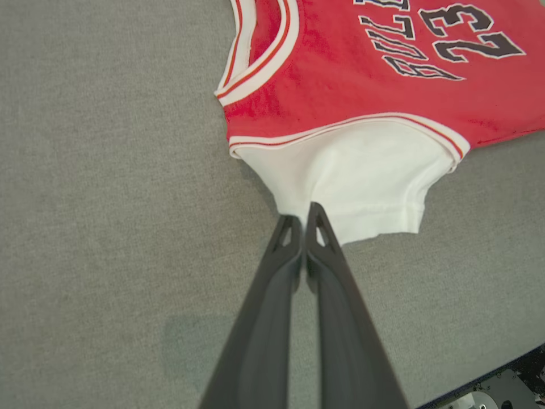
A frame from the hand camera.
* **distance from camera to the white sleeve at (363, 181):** 14.6 centimetres
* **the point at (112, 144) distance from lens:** 23.8 centimetres
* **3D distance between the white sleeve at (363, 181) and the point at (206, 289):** 15.2 centimetres
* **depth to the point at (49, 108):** 24.2 centimetres
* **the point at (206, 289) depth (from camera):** 22.7 centimetres
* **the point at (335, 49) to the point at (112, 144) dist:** 20.9 centimetres
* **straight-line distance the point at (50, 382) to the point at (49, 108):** 21.7 centimetres
